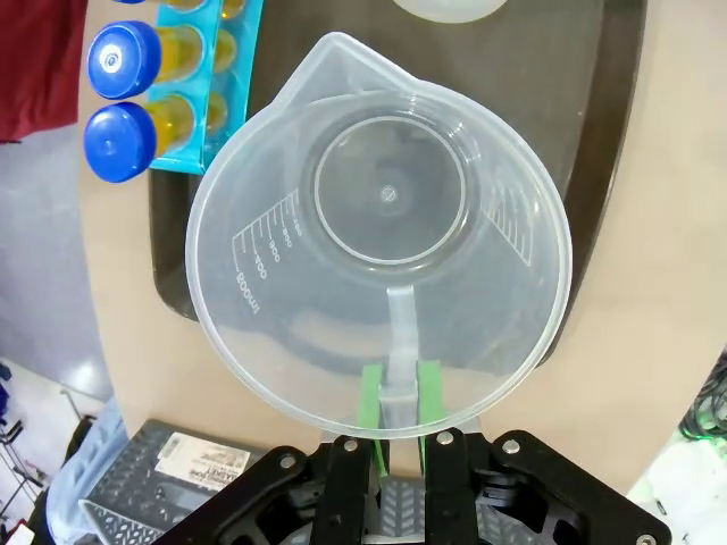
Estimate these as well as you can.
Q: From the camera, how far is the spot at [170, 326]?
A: ~0.32 m
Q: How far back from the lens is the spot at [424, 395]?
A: ~0.12 m
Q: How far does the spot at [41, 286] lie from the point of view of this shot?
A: ~1.47 m
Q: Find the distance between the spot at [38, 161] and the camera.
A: ~1.22 m
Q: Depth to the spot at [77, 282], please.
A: ~1.44 m
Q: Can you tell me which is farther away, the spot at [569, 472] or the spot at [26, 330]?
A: the spot at [26, 330]
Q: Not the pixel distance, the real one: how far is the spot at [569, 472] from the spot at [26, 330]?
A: ~2.39 m
